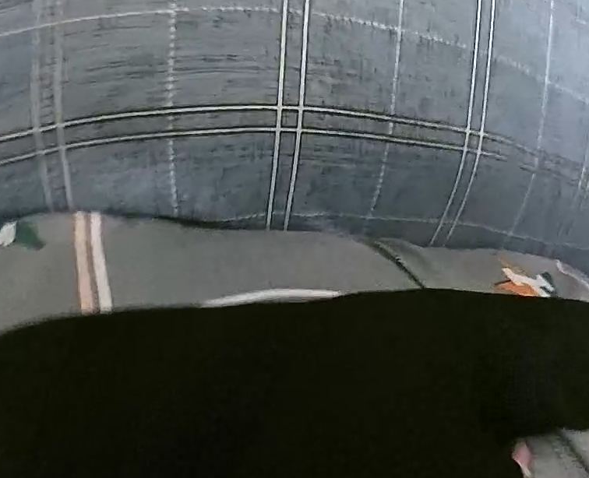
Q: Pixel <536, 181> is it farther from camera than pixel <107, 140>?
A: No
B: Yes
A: B
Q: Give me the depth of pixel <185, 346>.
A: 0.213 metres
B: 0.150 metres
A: A
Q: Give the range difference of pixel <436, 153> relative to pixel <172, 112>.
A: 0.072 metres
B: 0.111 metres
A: A
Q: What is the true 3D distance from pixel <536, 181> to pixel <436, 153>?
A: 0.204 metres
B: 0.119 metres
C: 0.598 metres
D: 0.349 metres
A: B
